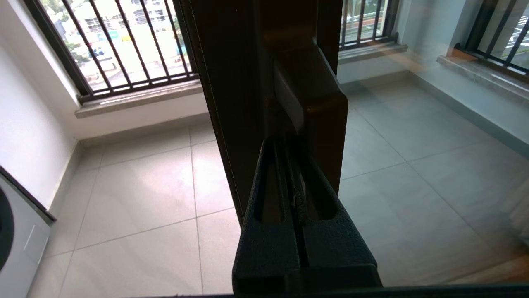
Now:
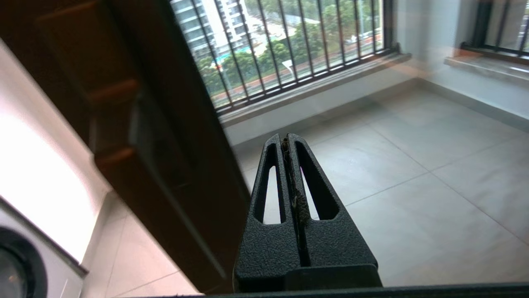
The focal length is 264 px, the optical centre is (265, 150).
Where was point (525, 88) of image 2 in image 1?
[503, 97]
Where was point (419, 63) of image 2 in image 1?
[414, 57]
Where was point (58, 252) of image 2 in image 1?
[24, 197]
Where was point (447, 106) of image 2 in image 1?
[431, 103]
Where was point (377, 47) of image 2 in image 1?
[377, 33]
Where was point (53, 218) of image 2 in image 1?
[20, 160]
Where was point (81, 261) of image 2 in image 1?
[48, 208]
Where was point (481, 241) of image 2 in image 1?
[443, 229]
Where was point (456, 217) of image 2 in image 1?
[425, 206]
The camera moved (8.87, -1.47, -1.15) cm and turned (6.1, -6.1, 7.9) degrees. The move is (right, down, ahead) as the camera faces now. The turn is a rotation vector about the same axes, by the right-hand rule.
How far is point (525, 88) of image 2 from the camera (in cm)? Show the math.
Match in image 1: (503, 97)
Lens distortion: small
With the camera's turn undone = (503, 97) rotated by (-6.1, 6.1, -7.9) degrees = (544, 85)
Shift in x = 544 − 525 = 19 px
Pixels from centre = 544 − 265 = 279 px
Depth = (focal length × move right − pixels from centre × move ahead) ÷ shift = (264 × 8.87 − 279 × (-1.15)) ÷ 19 = (2341.68 − (-320.85)) ÷ 19 = 2662.53 ÷ 19 = 140.1 cm
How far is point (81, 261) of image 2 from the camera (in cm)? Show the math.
Match in image 1: (48, 208)
Lens distortion: small
With the camera's turn undone = (48, 208) rotated by (-6.1, 6.1, -7.9) degrees = (96, 259)
Shift in x = 96 − 81 = 15 px
Pixels from centre = 96 − 265 = -169 px
Depth = (focal length × move right − pixels from centre × move ahead) ÷ shift = (264 × 8.87 − (-169) × (-1.15)) ÷ 15 = (2341.68 − 194.35) ÷ 15 = 2147.33 ÷ 15 = 143.2 cm
